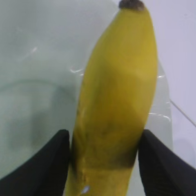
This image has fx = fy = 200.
Break down the path from the hand to the banana near [115, 102] into its three gripper-frame parts. Use centimetres. A rough figure will do. 0 right; 4 up; 2 back
